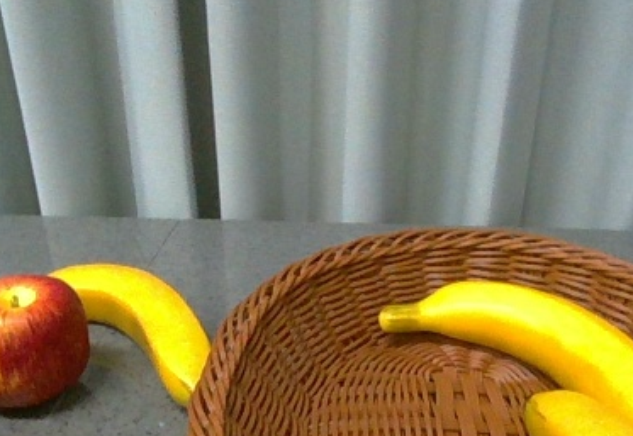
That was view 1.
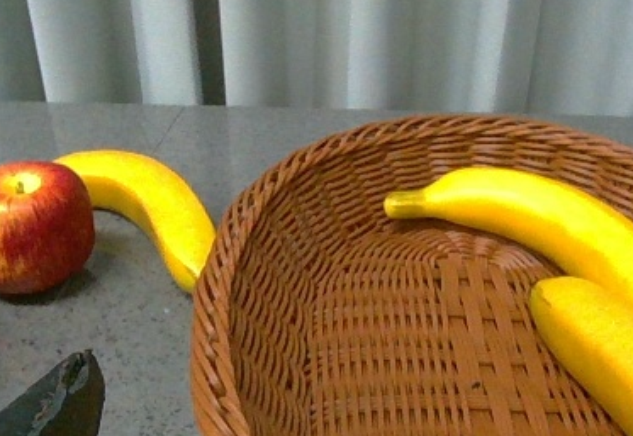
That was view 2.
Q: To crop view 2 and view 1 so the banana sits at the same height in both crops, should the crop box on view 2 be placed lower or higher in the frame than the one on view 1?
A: higher
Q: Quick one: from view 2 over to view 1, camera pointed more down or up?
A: up
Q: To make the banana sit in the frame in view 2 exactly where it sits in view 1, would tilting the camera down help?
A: no
